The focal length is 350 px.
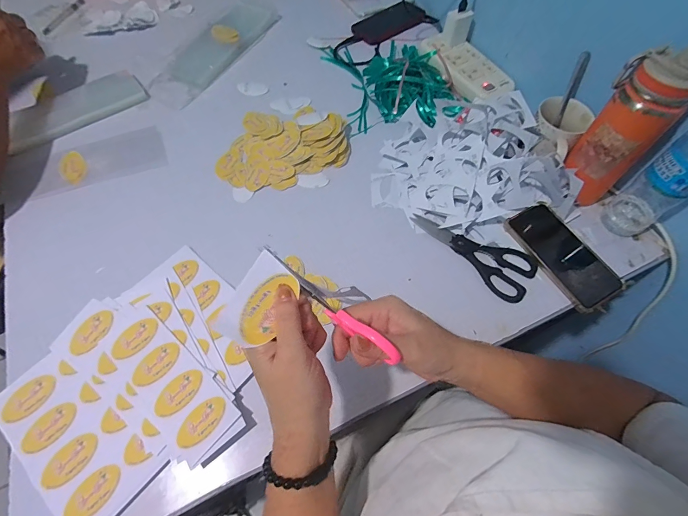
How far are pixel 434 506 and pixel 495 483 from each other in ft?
0.192

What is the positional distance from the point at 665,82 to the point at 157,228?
70.4 centimetres

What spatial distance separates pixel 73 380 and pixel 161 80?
59.7 cm

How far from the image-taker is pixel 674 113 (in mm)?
422

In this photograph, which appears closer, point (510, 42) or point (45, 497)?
point (45, 497)

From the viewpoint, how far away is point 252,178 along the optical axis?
597 millimetres

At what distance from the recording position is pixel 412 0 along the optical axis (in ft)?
2.848

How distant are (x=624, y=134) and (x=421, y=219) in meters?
0.280

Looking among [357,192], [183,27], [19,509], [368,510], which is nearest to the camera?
[368,510]

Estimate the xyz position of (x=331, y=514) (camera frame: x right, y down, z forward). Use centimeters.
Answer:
(-1.0, 21.1, 28.8)

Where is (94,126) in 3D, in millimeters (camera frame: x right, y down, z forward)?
(-478, -252, 670)

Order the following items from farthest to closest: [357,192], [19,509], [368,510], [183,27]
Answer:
[183,27] → [357,192] → [19,509] → [368,510]

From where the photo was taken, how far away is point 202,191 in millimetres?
591

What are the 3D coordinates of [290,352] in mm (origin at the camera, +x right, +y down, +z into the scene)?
(-41, 72, 265)

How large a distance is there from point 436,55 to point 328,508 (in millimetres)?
775

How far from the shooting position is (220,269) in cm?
51.6

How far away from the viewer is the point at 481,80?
672 millimetres

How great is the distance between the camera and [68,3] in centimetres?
88.3

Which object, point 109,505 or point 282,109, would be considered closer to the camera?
point 109,505

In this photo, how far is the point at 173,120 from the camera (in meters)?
0.677

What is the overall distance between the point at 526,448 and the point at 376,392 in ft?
0.713

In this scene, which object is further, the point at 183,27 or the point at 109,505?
the point at 183,27

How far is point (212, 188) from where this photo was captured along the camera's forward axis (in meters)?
0.594
